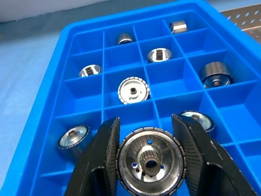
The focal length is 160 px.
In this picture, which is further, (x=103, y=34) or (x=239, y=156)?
(x=103, y=34)

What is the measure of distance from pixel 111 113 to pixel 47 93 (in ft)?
0.22

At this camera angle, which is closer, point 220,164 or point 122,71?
point 220,164

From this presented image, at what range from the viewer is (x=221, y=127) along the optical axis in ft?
0.45

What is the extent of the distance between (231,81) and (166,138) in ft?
0.46

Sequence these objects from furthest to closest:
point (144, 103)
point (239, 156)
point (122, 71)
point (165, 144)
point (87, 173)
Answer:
1. point (122, 71)
2. point (144, 103)
3. point (239, 156)
4. point (165, 144)
5. point (87, 173)

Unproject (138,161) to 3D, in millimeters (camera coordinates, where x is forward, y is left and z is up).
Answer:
(84, -4, -33)

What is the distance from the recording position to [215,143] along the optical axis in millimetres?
69

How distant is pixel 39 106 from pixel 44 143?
0.04 metres

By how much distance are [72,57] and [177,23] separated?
0.17 m

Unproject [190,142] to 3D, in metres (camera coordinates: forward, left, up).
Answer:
(0.074, -0.027, -0.020)

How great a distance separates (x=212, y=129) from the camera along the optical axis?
0.14m

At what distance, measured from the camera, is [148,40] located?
229 millimetres

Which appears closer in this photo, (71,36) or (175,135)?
(175,135)

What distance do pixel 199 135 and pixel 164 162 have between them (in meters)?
0.02

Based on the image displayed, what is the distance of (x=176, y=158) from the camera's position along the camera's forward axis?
3.19 inches

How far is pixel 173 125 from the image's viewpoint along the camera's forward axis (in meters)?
0.11

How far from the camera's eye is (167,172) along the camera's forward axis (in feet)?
0.26

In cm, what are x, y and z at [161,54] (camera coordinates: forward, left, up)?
(22.6, -4.2, 6.3)

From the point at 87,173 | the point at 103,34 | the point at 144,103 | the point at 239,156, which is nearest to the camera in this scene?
the point at 87,173

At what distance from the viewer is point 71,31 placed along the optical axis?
0.810ft

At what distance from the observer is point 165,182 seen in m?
0.08
